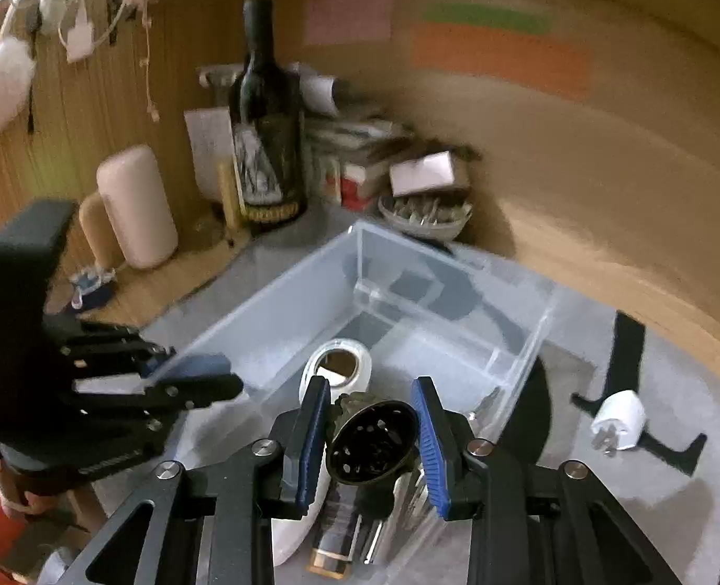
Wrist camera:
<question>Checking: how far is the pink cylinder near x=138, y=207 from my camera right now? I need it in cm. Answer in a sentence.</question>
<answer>The distance between the lens and the pink cylinder near x=138, y=207 is 30.7 centimeters.</answer>
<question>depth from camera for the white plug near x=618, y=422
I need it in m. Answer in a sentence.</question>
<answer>From the lens, the white plug near x=618, y=422 is about 0.161 meters away.</answer>
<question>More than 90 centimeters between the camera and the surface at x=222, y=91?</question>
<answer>nope</answer>
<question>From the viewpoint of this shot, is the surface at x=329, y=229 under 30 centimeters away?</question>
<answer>nope</answer>
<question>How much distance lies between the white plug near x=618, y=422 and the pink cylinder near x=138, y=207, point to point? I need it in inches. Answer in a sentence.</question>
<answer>The distance from the white plug near x=618, y=422 to the pink cylinder near x=138, y=207 is 20.0 inches.</answer>
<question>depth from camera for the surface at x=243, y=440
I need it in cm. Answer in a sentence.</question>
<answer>The camera is separated from the surface at x=243, y=440 by 19.4 centimeters.</answer>
